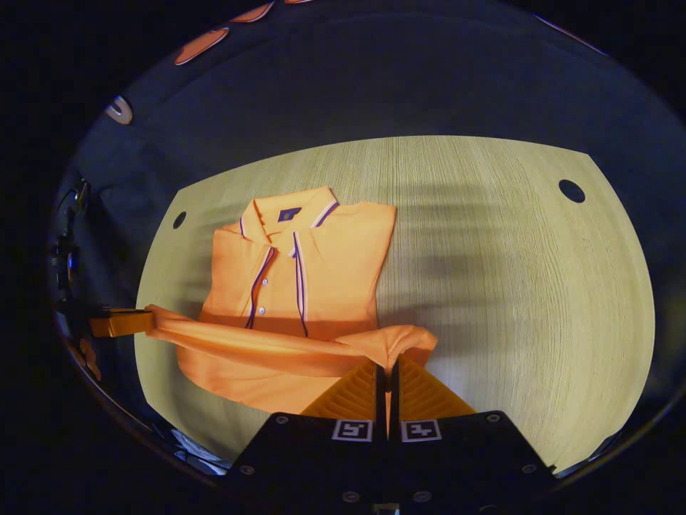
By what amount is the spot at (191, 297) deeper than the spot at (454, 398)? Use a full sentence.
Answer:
The depth of the spot at (191, 297) exceeds that of the spot at (454, 398) by 27.0 cm.
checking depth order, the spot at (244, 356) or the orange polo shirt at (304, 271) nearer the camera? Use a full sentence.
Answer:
Of the orange polo shirt at (304, 271) and the spot at (244, 356), the one nearer the lens is the spot at (244, 356).
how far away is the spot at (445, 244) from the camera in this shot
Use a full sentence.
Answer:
The spot at (445, 244) lies at roughly 25.8 cm from the camera.
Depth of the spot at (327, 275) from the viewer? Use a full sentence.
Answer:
Judging by eye, the spot at (327, 275) is 28.1 cm from the camera.
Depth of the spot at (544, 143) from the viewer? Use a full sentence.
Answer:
The spot at (544, 143) has a depth from the camera of 27.0 cm.
